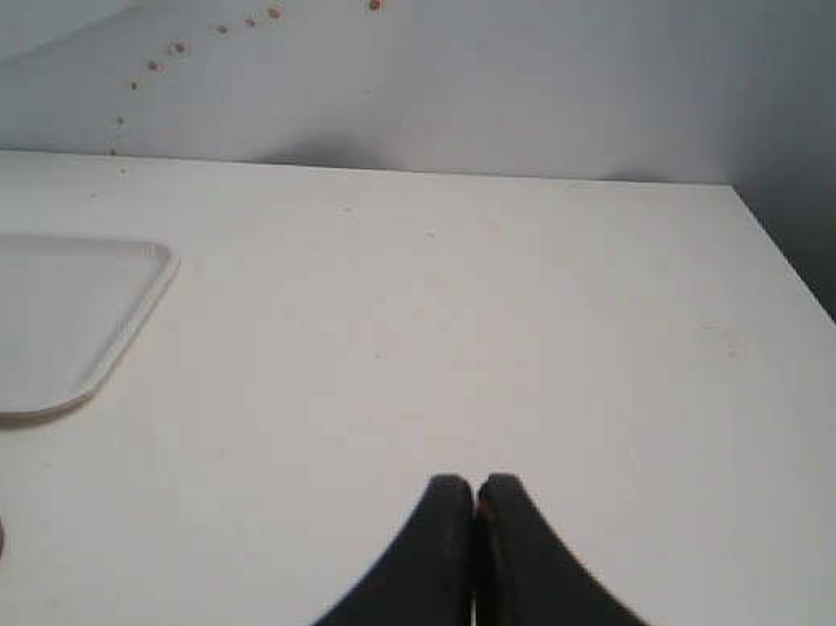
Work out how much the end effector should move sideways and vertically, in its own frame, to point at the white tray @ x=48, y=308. Left 0.246 m, down 0.069 m.
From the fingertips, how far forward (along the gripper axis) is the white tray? 0.361 m.
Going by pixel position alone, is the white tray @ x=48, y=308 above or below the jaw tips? Above.
